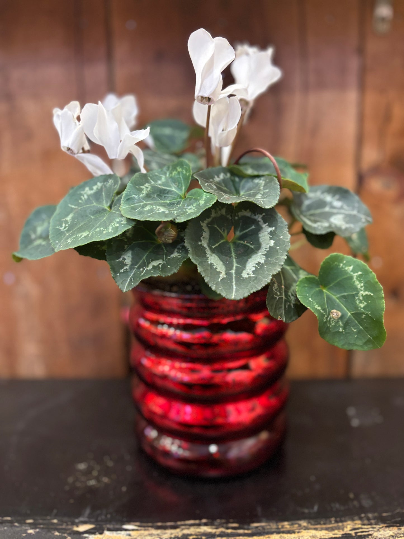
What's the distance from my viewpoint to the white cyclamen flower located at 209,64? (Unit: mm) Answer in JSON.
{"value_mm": 353}
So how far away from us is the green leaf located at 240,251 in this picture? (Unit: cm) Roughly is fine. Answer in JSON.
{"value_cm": 36}
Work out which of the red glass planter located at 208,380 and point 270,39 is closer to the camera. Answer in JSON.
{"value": "red glass planter located at 208,380"}
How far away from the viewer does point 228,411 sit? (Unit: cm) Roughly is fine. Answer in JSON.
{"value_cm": 41}
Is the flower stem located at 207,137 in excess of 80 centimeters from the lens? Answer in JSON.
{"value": false}
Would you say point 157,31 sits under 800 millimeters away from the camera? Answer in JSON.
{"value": true}
